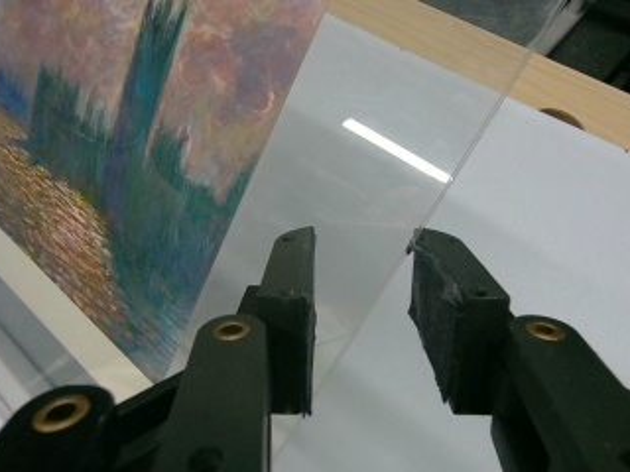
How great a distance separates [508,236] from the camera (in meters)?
0.288

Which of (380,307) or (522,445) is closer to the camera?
(522,445)

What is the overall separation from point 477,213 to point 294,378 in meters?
0.252

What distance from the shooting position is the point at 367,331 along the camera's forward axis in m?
0.258

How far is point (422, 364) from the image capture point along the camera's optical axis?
9.73 inches

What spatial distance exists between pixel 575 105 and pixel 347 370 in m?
0.307

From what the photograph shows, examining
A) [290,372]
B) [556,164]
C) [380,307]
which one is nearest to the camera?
[290,372]

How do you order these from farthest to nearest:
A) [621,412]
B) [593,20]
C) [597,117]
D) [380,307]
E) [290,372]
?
[593,20] > [597,117] > [380,307] > [290,372] > [621,412]

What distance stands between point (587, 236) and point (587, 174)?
5.5cm

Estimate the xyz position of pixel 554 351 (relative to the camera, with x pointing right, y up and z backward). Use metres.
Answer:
(0.037, -0.018, -0.065)

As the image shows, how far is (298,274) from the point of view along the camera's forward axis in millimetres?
86

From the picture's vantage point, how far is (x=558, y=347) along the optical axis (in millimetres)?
66

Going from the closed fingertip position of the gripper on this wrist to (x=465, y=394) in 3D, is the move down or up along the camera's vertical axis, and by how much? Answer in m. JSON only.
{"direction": "down", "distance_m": 0.023}

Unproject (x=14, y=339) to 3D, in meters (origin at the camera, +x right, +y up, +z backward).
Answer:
(-0.180, -0.062, -0.260)

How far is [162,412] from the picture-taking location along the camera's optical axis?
0.068 meters

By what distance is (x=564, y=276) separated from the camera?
0.273m

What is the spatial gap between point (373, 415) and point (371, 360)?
0.030m

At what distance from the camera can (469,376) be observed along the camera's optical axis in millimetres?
78

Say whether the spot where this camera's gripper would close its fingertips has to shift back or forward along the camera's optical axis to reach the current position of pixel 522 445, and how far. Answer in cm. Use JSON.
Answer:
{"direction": "back", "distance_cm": 4.6}

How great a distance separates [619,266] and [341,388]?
0.200 m

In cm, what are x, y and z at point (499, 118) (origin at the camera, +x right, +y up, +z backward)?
(14.9, 9.5, -34.1)

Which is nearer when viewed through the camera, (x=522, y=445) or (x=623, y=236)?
(x=522, y=445)

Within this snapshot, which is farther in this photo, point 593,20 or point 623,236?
point 593,20

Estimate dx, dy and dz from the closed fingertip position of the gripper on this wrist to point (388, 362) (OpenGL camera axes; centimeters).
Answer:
(3.1, -6.8, -13.6)

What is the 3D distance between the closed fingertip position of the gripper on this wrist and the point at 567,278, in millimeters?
222

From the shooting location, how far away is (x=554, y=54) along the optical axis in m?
1.263

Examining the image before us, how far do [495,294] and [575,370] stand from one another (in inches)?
0.72
